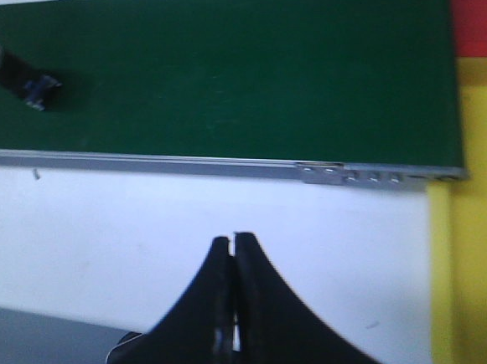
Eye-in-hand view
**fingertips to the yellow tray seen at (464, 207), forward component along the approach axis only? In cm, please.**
19.4 cm

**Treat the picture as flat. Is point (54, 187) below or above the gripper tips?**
above

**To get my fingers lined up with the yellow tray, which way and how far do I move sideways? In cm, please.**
right: 17.9 cm

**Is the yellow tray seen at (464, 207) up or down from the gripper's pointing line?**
down

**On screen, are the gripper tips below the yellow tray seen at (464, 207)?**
yes

